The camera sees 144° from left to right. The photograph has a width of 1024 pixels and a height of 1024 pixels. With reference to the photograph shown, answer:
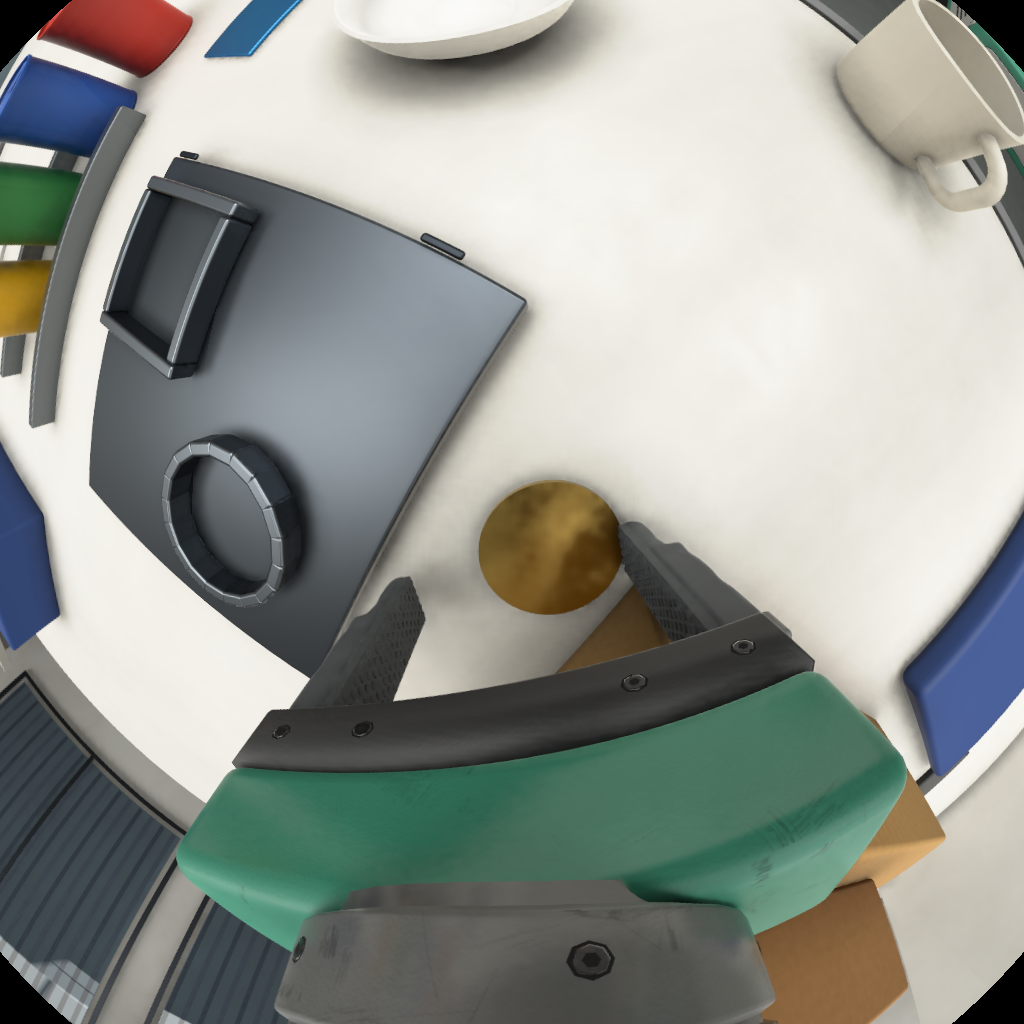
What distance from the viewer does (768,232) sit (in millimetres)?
126

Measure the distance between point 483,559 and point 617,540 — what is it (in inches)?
2.41

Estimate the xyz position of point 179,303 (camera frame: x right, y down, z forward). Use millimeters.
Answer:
(-174, -109, 142)

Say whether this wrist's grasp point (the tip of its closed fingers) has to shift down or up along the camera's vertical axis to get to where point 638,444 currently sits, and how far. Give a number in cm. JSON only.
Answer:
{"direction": "up", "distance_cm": 5.8}

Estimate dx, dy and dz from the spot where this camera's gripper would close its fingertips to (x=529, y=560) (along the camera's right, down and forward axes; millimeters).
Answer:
(5, -7, -1)

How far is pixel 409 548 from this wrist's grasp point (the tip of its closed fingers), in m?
0.055

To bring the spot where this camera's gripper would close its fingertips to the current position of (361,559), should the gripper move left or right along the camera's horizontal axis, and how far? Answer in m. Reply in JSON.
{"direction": "left", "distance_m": 0.074}

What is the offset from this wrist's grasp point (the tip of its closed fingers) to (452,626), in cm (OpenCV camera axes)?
(-3.4, 3.2, 2.5)

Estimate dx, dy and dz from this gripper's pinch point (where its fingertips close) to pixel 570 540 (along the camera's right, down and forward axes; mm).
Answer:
(23, -16, -4)

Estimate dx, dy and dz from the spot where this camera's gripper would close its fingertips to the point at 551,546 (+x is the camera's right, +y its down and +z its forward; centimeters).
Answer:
(1.5, -1.4, -0.3)

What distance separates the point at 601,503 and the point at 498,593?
0.063 m

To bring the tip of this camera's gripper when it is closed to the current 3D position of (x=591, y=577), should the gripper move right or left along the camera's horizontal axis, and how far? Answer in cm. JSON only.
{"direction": "right", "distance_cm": 3.4}

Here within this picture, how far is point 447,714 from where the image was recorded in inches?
2.61

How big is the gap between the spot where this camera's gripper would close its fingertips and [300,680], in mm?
183

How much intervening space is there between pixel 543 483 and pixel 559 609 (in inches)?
2.48

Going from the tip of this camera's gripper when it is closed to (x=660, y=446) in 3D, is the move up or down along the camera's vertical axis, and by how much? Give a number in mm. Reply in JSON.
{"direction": "up", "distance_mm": 57}

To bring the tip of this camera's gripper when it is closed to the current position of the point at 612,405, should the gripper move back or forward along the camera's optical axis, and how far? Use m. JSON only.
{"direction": "back", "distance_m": 0.021}

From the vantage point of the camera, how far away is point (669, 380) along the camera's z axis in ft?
0.513

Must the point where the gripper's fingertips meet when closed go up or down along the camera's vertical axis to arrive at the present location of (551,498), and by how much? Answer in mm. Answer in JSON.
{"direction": "up", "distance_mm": 35}

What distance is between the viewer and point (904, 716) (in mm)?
222
